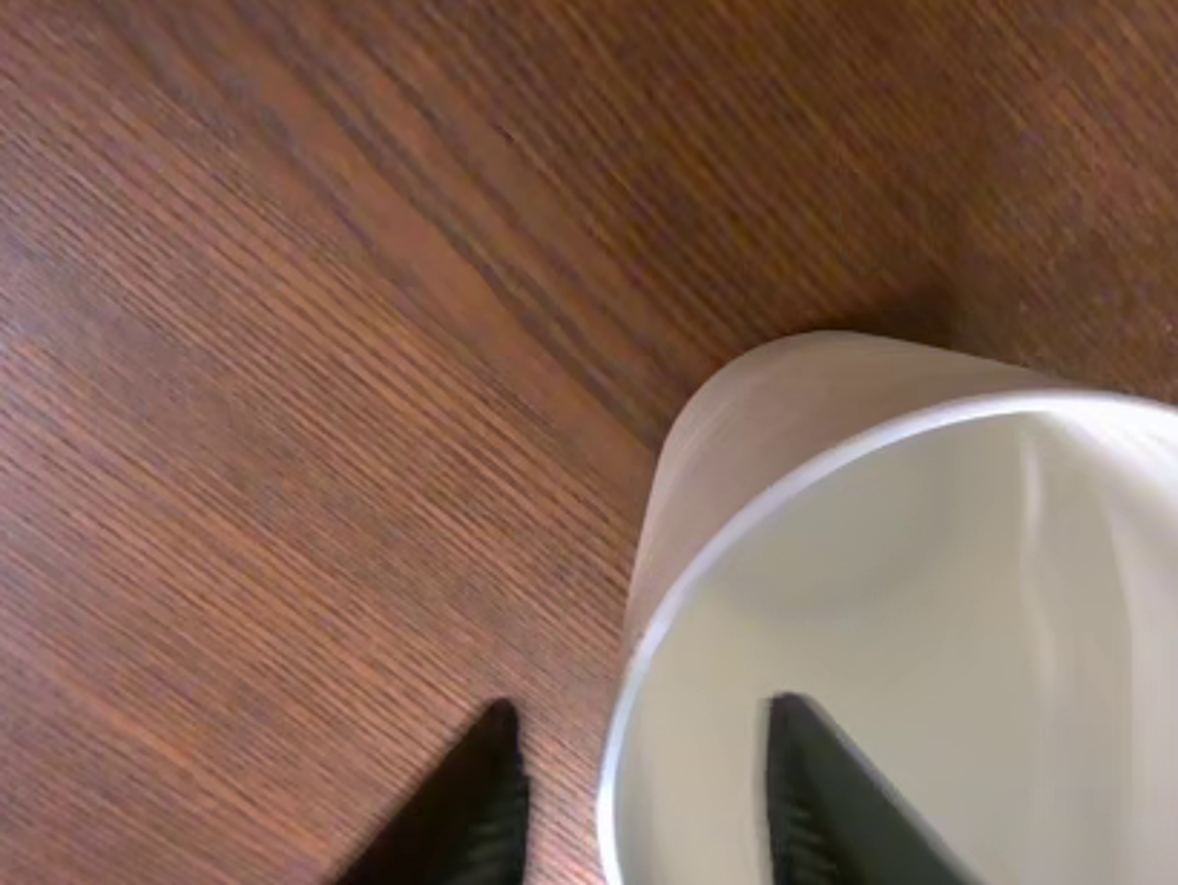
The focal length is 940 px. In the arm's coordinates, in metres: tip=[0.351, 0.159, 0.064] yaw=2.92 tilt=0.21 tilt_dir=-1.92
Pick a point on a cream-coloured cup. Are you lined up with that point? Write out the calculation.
Cream-coloured cup: pixel (981, 504)
Spot straight below the gripper: (639, 499)
Offset right in the picture ≈ 0.058 m
Offset up in the picture ≈ 0.003 m
Picture right, in the arm's axes = (cos(yaw), sin(yaw)) = (cos(2.92), sin(2.92)) = (-0.976, 0.220)
Picture up, in the arm's axes = (-sin(yaw), cos(yaw)) = (-0.220, -0.976)
Move = offset right * picture right + offset up * picture up = 0.058 * (-0.976, 0.220) + 0.003 * (-0.220, -0.976) = (-0.057, 0.010) m
New position = tip + move = (0.351, 0.159) + (-0.057, 0.010) = (0.294, 0.169) m
Length of the move = sqrt((-0.057)^2 + 0.010^2) = 0.058 m
Lined up (within 0.02 m)? 0.058 >= 0.02, so no
